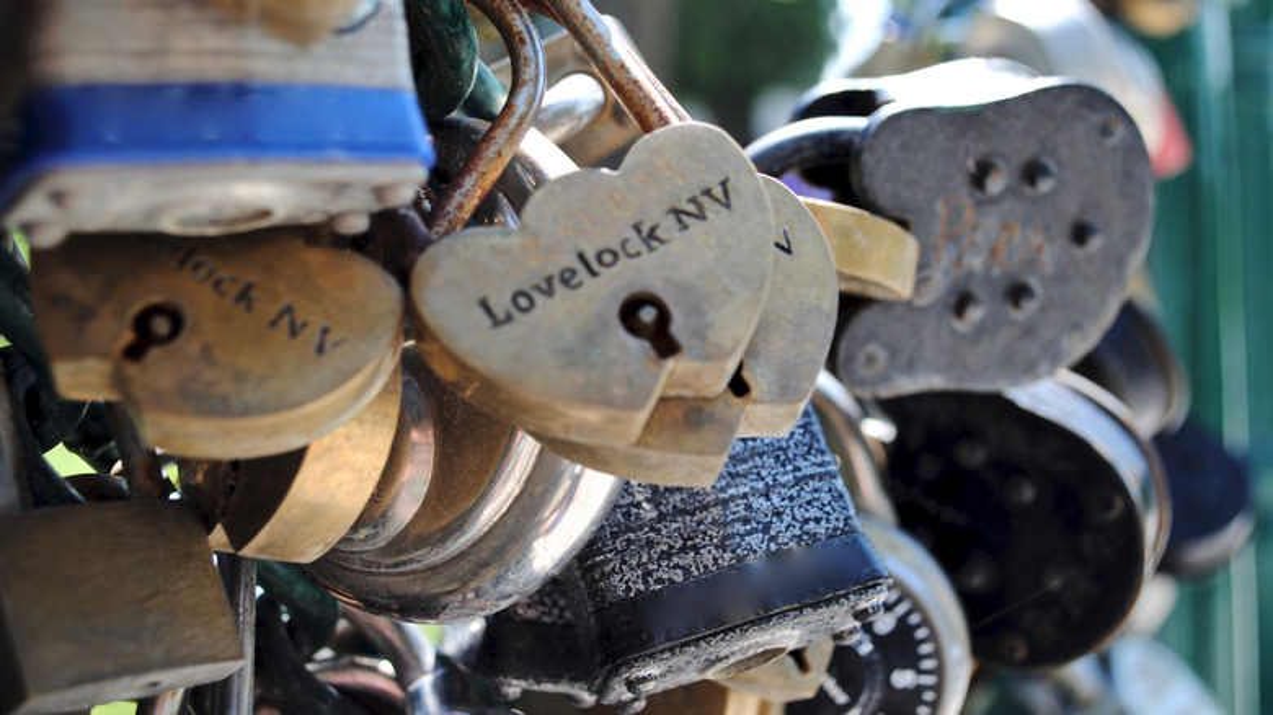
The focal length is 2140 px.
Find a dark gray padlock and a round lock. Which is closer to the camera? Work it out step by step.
Dark gray padlock: pixel (981, 221), depth ≈ 30.4 cm
Round lock: pixel (1030, 511), depth ≈ 35.7 cm
Compare the depths: 30.4 < 35.7
Answer: dark gray padlock
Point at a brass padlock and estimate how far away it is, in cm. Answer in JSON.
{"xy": [217, 337], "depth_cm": 20.9}
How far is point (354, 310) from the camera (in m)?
0.213
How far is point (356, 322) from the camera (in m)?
0.212
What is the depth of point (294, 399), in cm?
20.8
